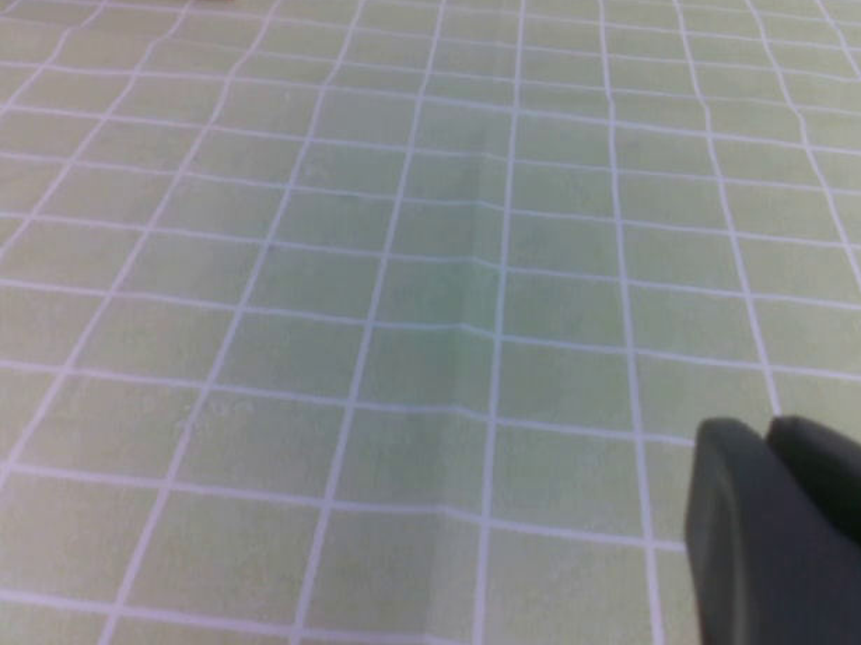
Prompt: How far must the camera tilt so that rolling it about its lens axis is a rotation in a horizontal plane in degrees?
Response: 46°

